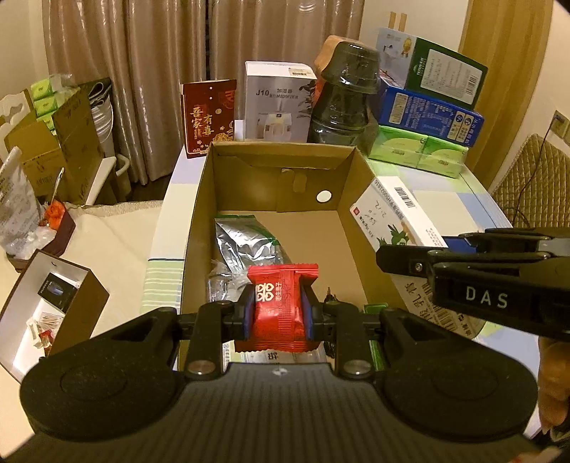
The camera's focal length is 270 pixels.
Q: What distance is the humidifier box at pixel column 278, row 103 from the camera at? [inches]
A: 18.8 inches.
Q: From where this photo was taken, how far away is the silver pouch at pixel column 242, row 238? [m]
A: 0.342 metres.
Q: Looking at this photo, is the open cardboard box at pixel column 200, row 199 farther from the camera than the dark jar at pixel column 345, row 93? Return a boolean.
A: False
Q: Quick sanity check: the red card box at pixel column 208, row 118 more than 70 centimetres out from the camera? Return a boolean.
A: False
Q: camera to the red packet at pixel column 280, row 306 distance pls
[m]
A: 0.134 metres.
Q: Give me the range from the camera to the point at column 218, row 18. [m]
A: 1.016 metres.
